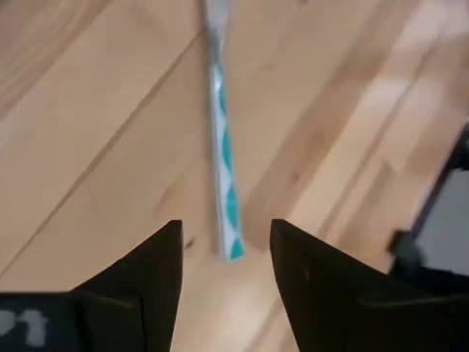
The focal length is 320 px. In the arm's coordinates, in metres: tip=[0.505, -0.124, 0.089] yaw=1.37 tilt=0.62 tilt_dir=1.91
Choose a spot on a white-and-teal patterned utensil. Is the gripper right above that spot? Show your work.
White-and-teal patterned utensil: pixel (213, 16)
Spot straight below the gripper: (144, 207)
Gap right in the picture ≈ 0.039 m
Gap up in the picture ≈ 0.112 m
Picture right, in the arm's axes = (cos(yaw), sin(yaw)) = (cos(1.37), sin(1.37)) = (0.199, 0.980)
Picture up, in the arm's axes = (-sin(yaw), cos(yaw)) = (-0.980, 0.199)
Move = gap right × picture right + gap up × picture up = 0.039 × (0.199, 0.980) + 0.112 × (-0.980, 0.199) = (-0.102, 0.061) m
Target = tip + move = (0.505, -0.124) + (-0.102, 0.061) = (0.403, -0.063) m
Distance to move = √((-0.102)² + 0.061²) = 0.119 m
Lined up (within 0.02 m)? 0.119 ≥ 0.02, so no
